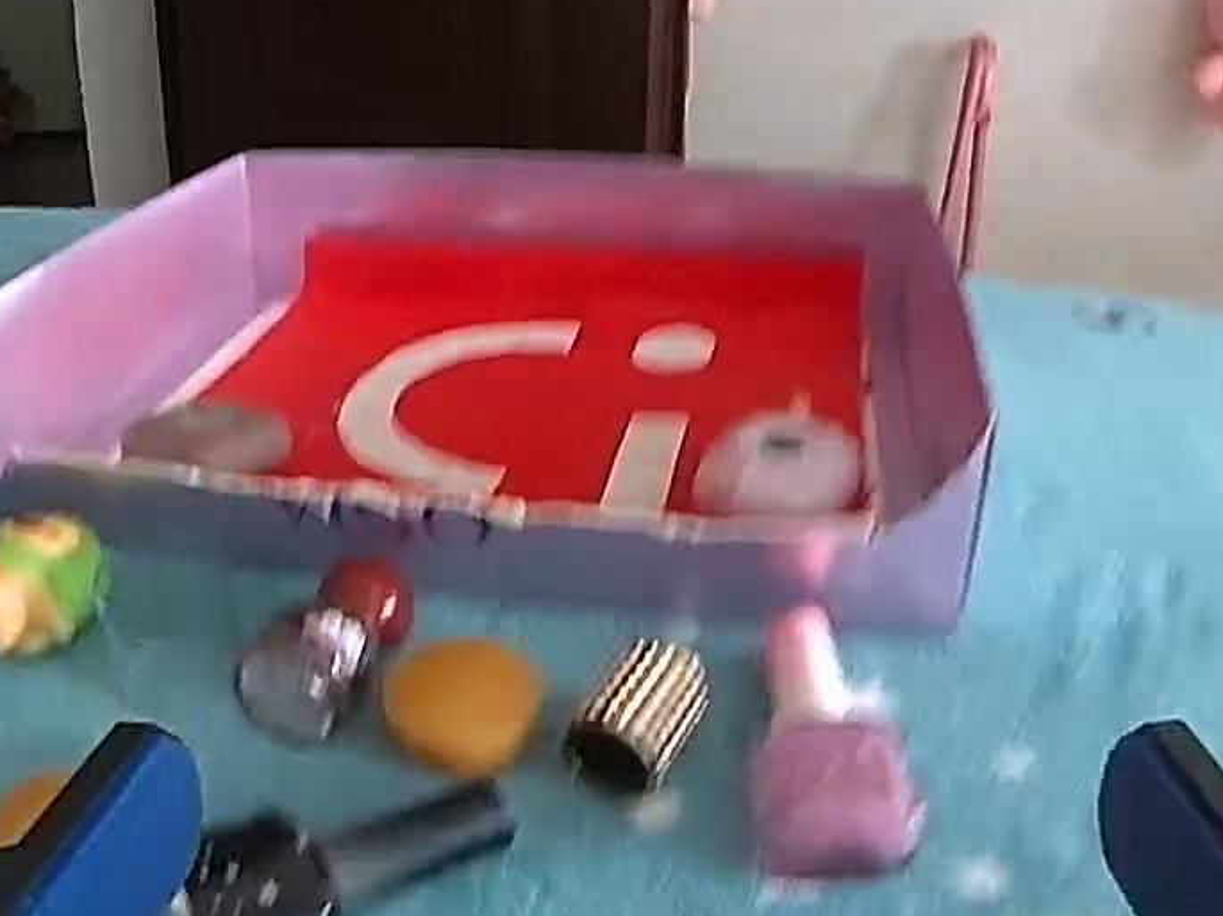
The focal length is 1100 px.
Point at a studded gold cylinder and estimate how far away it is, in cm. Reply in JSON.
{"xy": [627, 729], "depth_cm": 22.4}
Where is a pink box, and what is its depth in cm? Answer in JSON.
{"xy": [111, 327], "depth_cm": 38.3}
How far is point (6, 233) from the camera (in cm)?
59.5
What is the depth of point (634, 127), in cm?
109.3
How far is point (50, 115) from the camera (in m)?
3.719
